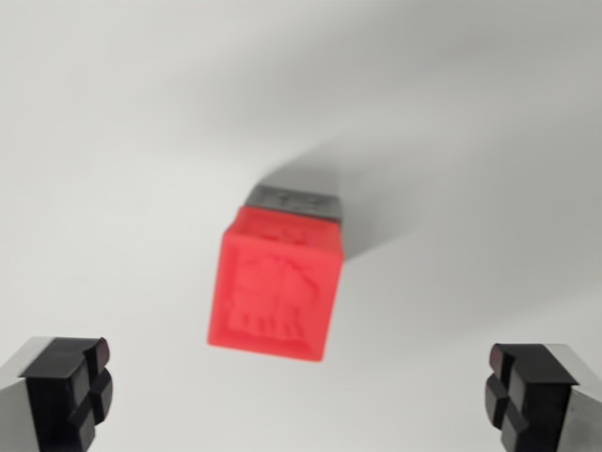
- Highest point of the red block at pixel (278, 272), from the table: 107 millimetres
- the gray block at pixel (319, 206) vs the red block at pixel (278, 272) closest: the red block
